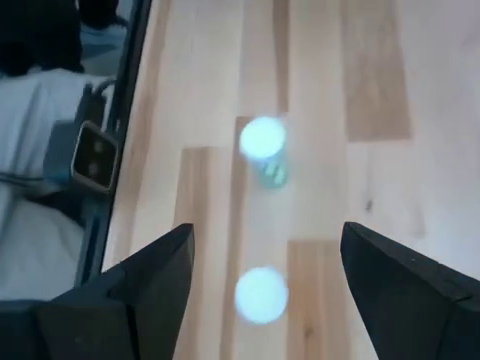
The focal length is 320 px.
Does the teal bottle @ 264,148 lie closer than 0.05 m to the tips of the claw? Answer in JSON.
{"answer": false}
